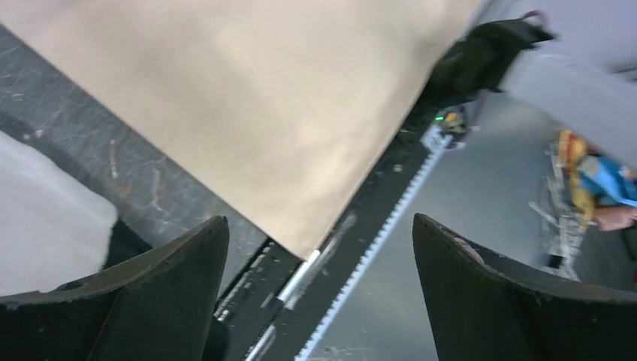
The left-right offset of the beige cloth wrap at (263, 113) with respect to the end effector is 6.1 cm to the left.
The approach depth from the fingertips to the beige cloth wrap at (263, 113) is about 19.4 cm.
